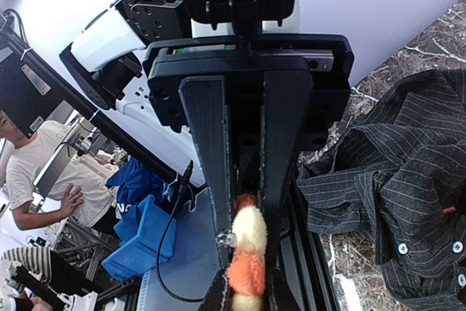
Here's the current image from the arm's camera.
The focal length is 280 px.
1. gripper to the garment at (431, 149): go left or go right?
Right
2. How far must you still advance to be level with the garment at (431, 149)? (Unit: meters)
0.116 meters
